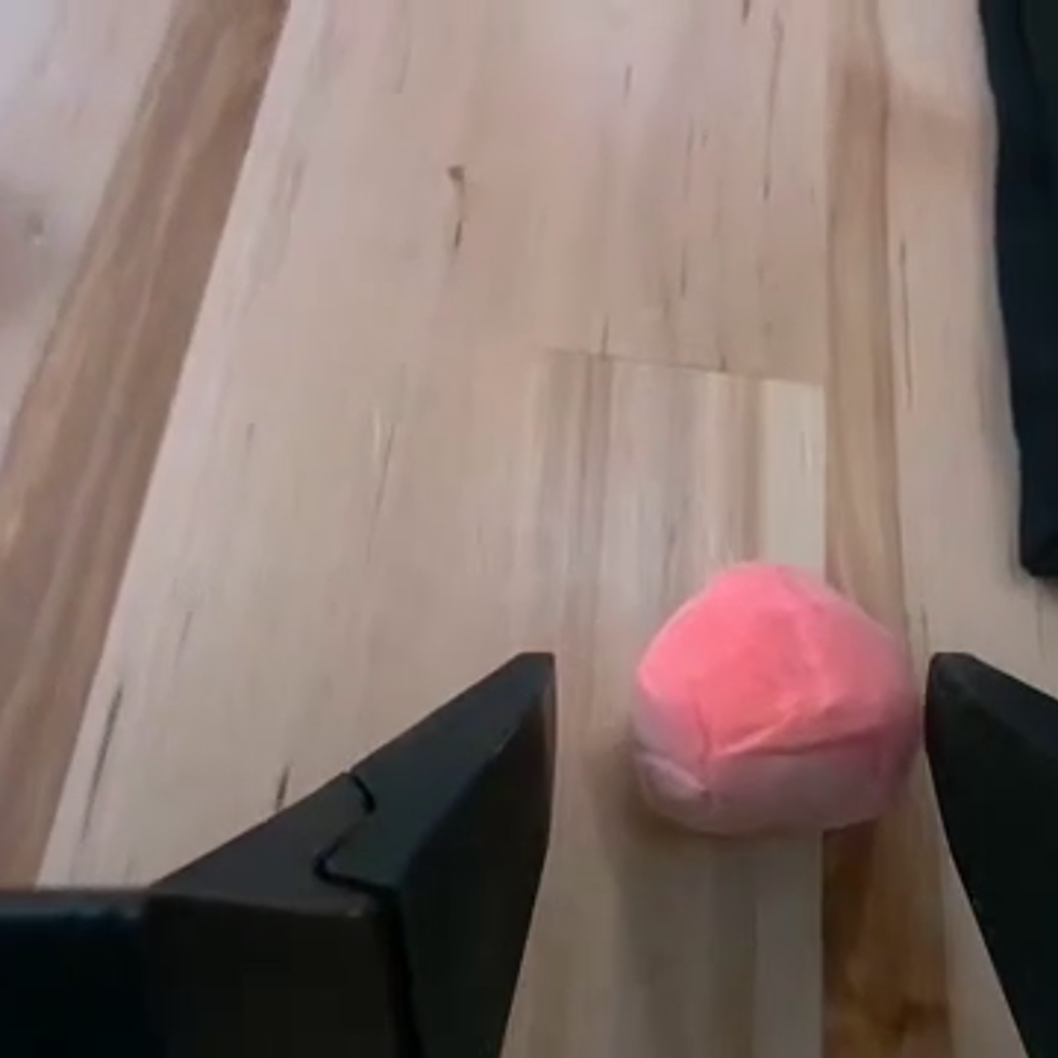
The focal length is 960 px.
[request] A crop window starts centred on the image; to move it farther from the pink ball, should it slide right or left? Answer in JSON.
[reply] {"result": "left"}
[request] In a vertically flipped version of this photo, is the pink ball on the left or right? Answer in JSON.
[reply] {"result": "right"}
